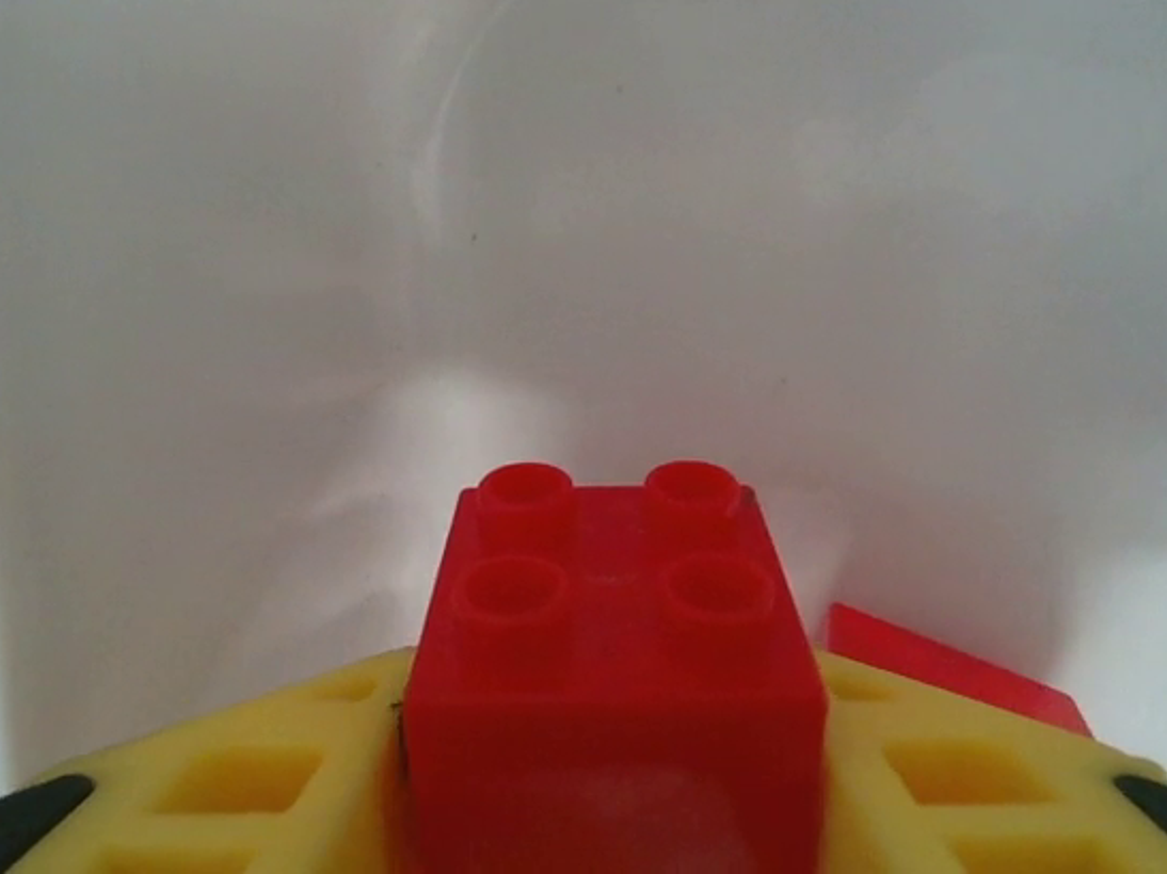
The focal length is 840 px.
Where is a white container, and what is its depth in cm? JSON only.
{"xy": [359, 180], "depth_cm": 12.0}
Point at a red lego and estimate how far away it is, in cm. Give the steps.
Location: (615, 702)
Endpoints: (412, 668), (816, 668)
Span in the image = 816 − 412 = 404 px
Actual span ≈ 3.3 cm
Depth = focal length × actual span / span in the image = 840 × 3.3 / 404 = 6.9 cm
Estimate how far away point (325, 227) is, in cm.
11.7
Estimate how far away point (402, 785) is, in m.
0.07
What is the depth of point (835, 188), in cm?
11.1
